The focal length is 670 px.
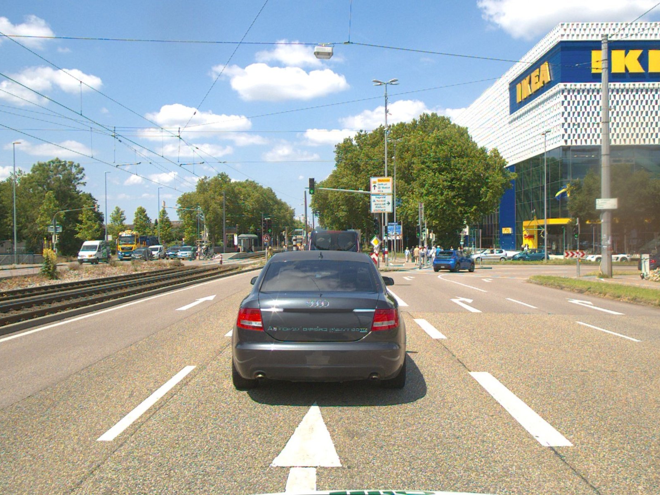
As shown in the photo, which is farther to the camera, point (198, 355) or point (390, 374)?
point (198, 355)

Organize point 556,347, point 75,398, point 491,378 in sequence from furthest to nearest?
point 556,347, point 491,378, point 75,398

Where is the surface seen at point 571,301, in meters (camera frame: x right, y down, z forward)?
(6.94, 1.47, 18.97)

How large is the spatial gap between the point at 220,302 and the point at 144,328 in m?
5.85

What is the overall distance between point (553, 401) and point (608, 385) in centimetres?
120

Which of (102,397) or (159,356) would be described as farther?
(159,356)

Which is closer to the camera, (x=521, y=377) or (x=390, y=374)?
(x=390, y=374)

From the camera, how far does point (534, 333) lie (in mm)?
11608

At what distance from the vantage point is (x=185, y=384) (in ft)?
23.9

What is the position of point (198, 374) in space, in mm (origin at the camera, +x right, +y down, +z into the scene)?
(-1544, 1416, 7858)

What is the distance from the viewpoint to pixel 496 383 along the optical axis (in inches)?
291

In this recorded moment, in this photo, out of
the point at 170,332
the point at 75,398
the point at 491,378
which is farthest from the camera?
the point at 170,332

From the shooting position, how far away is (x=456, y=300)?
1883cm

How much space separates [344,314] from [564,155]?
30.5 metres

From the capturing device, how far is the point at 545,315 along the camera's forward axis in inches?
588

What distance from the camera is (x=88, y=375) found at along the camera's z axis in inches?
308

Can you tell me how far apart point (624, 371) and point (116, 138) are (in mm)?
29673

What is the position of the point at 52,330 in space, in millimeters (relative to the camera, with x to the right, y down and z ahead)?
(-4907, 1399, 11918)

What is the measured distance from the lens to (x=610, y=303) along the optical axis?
721 inches

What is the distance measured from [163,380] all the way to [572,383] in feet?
15.0

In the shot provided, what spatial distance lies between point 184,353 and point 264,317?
139 inches

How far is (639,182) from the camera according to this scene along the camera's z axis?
258 feet

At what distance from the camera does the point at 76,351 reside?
9655mm
